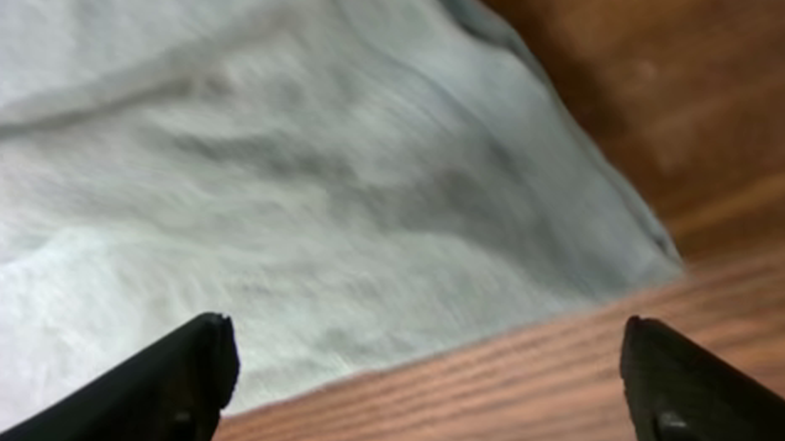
**lateral delta fingertips to the cloth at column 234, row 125**
4 centimetres to the left

**What is the projected distance from the fingertips to the cloth along the approach direction?**
approx. 4 centimetres

**Looking through the wrist camera, do I go up or down to face the cloth head-on?**
up

